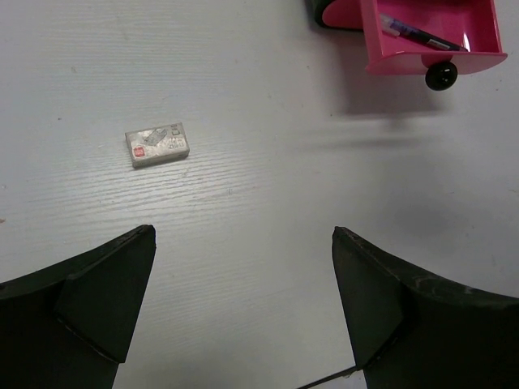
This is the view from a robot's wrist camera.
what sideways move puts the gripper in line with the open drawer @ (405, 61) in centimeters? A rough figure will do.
16 centimetres to the right
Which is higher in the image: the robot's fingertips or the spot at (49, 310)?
The robot's fingertips
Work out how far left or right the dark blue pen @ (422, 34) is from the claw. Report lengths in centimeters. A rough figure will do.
19 centimetres to the right
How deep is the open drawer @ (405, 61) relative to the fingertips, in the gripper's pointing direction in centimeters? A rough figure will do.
Approximately 23 centimetres
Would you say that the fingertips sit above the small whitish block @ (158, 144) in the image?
No
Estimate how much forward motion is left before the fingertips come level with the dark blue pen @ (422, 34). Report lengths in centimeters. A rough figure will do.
Approximately 29 centimetres
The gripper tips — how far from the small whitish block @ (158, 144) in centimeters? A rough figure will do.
Approximately 18 centimetres
